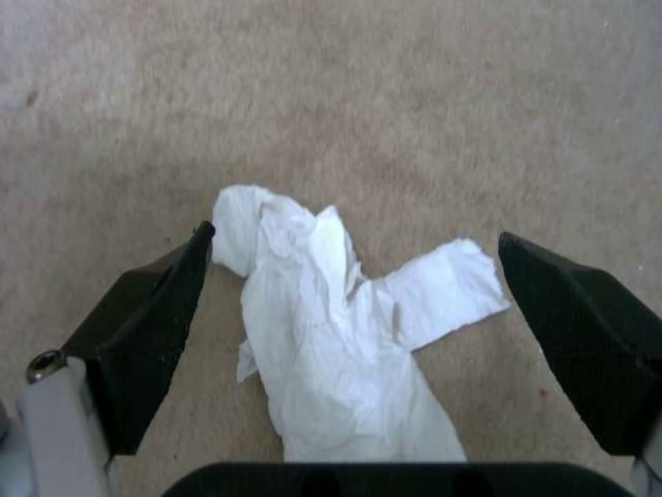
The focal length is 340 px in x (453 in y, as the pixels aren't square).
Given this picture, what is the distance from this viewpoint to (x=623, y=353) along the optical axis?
72 mm

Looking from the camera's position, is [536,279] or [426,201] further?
[426,201]

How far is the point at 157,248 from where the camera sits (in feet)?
0.728

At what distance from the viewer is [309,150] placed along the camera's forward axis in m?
0.222

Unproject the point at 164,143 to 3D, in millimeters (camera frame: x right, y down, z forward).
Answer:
(-111, -53, 223)

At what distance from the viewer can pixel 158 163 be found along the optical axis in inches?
8.61

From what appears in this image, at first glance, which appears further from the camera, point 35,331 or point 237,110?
point 237,110

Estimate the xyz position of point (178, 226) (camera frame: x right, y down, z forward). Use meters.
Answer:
(-0.102, -0.011, 0.224)

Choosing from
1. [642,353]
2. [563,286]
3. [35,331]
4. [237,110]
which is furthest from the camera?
[237,110]

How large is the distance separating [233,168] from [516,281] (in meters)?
0.180

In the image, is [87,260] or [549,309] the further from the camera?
[87,260]

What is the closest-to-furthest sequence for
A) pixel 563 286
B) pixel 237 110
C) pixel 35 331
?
pixel 563 286
pixel 35 331
pixel 237 110

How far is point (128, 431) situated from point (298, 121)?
0.182 metres

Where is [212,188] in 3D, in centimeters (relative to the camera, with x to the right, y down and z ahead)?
(-8.2, -3.1, 23.1)

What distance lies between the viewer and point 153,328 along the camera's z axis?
8.6cm

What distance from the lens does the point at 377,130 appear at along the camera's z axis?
0.743ft

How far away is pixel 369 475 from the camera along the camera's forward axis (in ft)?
0.165

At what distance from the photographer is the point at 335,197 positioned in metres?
0.219

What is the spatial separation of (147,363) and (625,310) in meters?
0.117

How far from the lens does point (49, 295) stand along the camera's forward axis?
0.188 meters

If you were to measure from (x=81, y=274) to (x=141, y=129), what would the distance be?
8.0 cm
